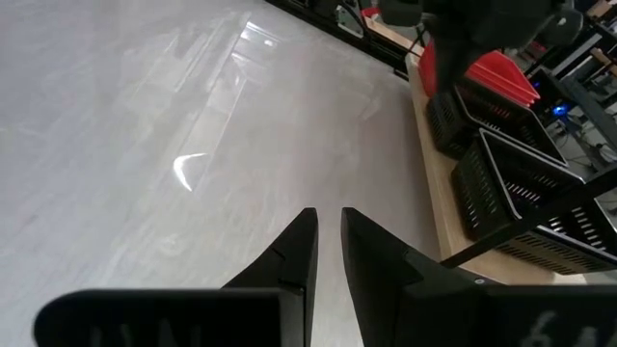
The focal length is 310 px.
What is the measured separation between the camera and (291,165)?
0.32 metres

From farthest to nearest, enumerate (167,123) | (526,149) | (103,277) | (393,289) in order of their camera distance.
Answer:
(526,149) > (167,123) > (103,277) > (393,289)

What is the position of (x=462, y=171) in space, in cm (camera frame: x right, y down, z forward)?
(16.5, -0.2, 33.4)

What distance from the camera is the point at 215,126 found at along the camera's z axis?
1.000 ft

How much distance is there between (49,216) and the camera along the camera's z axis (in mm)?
197

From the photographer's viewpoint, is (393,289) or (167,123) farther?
(167,123)

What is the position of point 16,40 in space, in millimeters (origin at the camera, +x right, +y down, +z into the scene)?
(-248, -113, 266)

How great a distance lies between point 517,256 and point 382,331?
0.30m

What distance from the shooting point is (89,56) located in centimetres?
29.0

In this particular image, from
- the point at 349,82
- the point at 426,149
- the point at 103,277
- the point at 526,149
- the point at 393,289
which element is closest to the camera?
the point at 393,289

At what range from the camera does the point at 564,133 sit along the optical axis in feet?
10.00

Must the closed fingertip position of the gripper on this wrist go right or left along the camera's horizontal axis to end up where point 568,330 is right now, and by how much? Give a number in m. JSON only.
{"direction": "right", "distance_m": 0.021}

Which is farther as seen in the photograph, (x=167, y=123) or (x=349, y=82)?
(x=349, y=82)

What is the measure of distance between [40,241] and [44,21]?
22.7 cm

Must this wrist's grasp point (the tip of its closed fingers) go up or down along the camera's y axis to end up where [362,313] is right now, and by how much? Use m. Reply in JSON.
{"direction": "down", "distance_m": 0.019}

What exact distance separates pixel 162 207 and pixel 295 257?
19.4 cm

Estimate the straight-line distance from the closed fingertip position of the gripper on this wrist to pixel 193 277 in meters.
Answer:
0.15

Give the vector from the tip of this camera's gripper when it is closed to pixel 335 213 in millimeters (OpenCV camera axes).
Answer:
(17, 20, 194)

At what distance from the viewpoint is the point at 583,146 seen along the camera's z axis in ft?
9.30

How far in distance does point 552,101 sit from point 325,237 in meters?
3.49

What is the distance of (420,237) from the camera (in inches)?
13.16

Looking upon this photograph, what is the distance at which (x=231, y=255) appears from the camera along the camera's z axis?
0.23 m

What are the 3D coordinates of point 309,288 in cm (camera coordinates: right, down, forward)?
(0.1, 2.6, 7.0)

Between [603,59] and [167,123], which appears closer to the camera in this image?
[167,123]

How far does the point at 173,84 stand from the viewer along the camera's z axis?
12.36 inches

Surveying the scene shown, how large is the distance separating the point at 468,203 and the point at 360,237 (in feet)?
0.91

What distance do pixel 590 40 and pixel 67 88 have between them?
14.539ft
